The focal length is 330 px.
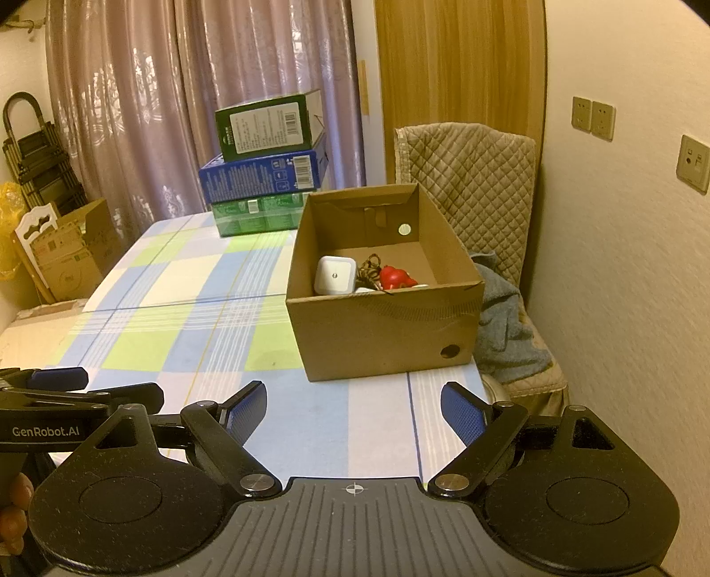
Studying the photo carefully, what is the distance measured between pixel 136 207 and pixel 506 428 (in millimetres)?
2218

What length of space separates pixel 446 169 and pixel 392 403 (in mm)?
689

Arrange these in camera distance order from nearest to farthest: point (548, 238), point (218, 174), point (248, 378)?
1. point (248, 378)
2. point (218, 174)
3. point (548, 238)

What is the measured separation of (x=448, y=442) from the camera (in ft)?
1.08

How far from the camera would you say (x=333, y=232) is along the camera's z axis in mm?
644

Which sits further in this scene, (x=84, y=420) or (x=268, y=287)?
(x=268, y=287)

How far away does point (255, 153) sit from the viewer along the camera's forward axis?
0.65 m

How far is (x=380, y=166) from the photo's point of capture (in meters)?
1.00

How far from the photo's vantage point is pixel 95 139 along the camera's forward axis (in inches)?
53.23

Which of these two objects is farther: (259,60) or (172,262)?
(259,60)

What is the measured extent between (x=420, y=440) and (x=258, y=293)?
0.39 metres

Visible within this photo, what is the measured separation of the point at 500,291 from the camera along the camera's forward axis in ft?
2.75

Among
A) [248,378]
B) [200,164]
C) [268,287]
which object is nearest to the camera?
[248,378]

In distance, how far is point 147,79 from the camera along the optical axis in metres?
1.20

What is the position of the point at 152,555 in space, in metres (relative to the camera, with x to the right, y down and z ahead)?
(-0.031, 0.038, 0.033)

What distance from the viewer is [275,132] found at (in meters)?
0.62

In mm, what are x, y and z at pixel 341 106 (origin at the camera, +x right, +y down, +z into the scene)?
(-59, -1014, 1457)

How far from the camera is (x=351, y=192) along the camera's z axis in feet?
1.94

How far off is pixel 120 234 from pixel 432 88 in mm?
2044

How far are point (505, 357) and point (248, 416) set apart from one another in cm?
79.6

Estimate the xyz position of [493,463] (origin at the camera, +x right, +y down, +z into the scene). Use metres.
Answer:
(0.030, 0.034, 0.062)

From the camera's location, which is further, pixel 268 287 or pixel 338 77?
pixel 338 77

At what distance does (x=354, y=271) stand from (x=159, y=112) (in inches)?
65.34
